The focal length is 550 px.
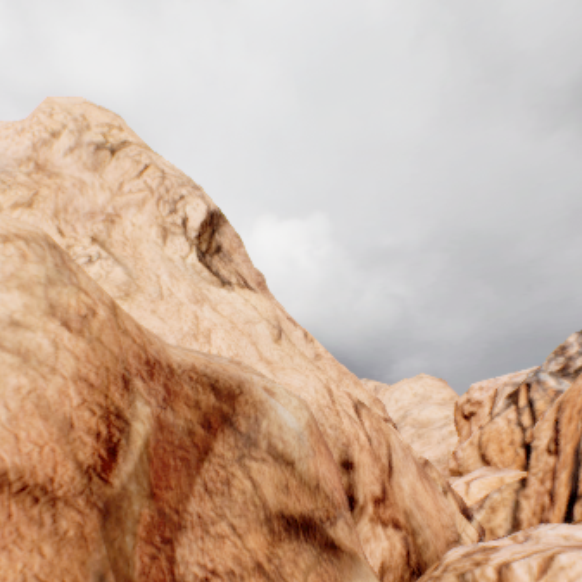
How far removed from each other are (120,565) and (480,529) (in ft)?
49.7

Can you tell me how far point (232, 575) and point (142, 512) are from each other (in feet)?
4.49

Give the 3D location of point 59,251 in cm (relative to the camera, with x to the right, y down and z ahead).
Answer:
(-248, -37, 620)

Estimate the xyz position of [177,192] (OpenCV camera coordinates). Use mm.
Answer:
(-2955, -2434, 15166)

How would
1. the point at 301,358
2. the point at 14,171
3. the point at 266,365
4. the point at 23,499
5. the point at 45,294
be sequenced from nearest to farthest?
the point at 23,499, the point at 45,294, the point at 266,365, the point at 301,358, the point at 14,171

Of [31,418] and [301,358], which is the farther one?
[301,358]

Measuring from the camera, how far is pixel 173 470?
5.81 metres

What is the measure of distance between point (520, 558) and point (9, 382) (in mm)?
6874

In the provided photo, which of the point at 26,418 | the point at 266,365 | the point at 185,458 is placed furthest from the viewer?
the point at 266,365

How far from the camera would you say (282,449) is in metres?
7.53

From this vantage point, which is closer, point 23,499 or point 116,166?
point 23,499

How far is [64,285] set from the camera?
5.74m

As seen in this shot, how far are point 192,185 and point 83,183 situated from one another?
2836mm

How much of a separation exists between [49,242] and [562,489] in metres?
21.8

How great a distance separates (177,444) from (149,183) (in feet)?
32.7

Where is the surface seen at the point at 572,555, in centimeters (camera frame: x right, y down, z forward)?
(356, 335, 641)

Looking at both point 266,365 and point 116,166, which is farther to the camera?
point 116,166

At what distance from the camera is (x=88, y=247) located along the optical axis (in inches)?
515

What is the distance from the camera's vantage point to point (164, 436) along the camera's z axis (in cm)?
588

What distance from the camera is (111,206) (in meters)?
14.2

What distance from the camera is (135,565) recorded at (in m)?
4.47

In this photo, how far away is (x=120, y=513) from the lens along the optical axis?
14.9 feet

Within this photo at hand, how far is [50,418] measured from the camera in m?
4.59
